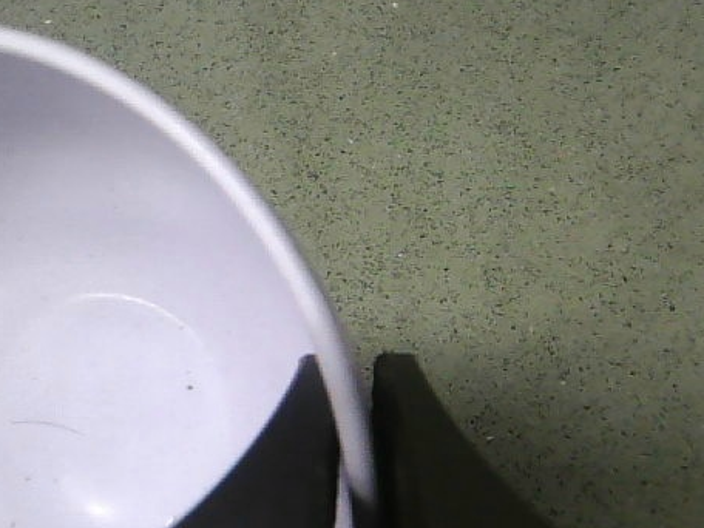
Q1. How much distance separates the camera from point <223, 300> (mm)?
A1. around 149 mm

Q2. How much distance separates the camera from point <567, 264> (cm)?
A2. around 41.8 cm

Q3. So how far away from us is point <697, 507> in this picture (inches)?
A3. around 14.1 in

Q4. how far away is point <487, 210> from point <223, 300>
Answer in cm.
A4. around 30.9 cm

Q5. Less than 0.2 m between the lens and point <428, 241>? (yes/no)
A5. no

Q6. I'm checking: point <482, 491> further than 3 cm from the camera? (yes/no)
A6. yes

